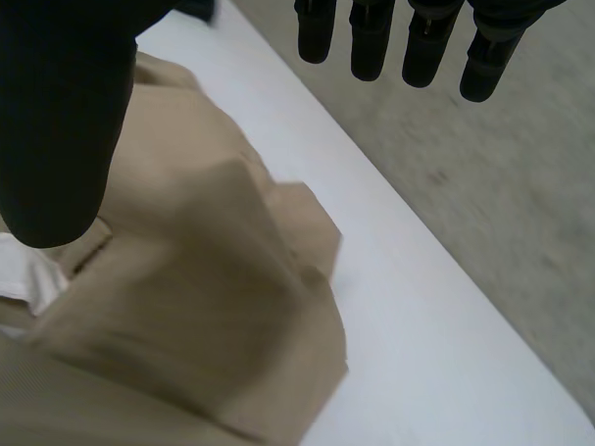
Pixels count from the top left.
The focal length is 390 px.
The range from the camera to the surface at (389, 324) is 41.4 centimetres.
Taking depth into account, the surface at (512, 299) and the surface at (396, 181) are 26.6 centimetres apart.
Relative to the camera, the surface at (313, 81) sits at a depth of 73.4 centimetres.
From the viewpoint of this photo, the surface at (396, 181) is 68.3 centimetres away.
The depth at the surface at (294, 431) is 25.9 centimetres.
The camera sees the surface at (439, 286) at a depth of 54.8 centimetres.
